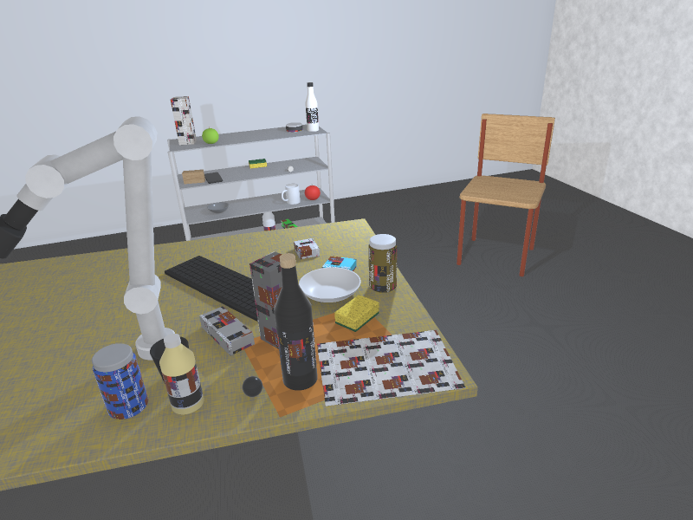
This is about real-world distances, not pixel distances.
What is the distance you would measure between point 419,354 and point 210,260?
2.619 ft

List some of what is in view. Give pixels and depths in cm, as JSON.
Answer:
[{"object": "bottle", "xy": [181, 376], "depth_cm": 95.8}, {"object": "sponge", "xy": [357, 313], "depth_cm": 123.6}, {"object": "jar", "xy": [382, 263], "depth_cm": 133.5}]

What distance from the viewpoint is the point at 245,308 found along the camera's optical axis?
131.2 centimetres

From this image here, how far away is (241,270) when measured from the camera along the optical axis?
1533mm

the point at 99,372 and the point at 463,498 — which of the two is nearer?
the point at 99,372

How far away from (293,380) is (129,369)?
322 millimetres

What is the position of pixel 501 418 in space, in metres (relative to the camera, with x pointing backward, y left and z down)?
(-1.962, -0.619, 0.630)

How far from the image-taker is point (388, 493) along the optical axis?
5.520ft

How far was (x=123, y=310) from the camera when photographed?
1355mm

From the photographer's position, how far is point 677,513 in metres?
1.58

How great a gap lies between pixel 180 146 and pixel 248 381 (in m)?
1.63

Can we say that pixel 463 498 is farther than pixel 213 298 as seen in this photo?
Yes

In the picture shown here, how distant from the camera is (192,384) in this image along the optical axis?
98.2cm

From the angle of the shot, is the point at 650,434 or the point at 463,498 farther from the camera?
the point at 650,434

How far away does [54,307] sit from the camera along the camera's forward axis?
138.5 centimetres

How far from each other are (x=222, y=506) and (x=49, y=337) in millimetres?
826

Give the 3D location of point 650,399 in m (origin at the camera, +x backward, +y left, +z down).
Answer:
(-2.018, -1.247, 0.573)

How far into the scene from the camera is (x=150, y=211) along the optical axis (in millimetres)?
1028
